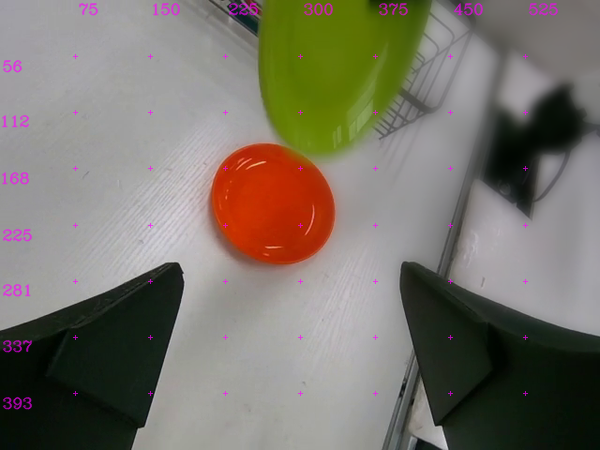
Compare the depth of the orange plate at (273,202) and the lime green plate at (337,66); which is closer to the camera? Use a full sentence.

Between the orange plate at (273,202) and the lime green plate at (337,66), the one closer to the camera is the lime green plate.

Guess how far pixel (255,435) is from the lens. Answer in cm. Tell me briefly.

The distance from the camera to pixel (255,435) is 35.6 centimetres.

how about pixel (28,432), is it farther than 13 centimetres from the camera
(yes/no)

No.

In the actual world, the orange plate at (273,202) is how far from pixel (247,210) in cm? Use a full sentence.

The distance of the orange plate at (273,202) from pixel (247,210) is about 3.3 centimetres.

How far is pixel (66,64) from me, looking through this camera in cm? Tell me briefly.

From the lens, pixel (66,64) is about 39.8 centimetres away.

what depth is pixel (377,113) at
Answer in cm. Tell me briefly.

Pixel (377,113) is at a depth of 24.7 centimetres.

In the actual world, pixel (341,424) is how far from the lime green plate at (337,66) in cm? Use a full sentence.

The actual distance between pixel (341,424) and the lime green plate at (337,66) is close to 35.3 centimetres.

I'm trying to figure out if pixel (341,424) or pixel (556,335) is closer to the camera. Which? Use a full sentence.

Weighing pixel (341,424) against pixel (556,335) for camera distance, the nearer is pixel (556,335).

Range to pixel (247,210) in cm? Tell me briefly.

Measured from the camera, pixel (247,210) is 42.1 centimetres away.

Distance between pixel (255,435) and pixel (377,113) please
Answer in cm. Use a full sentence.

Taking depth into account, pixel (255,435) and pixel (377,113) are 31.4 centimetres apart.

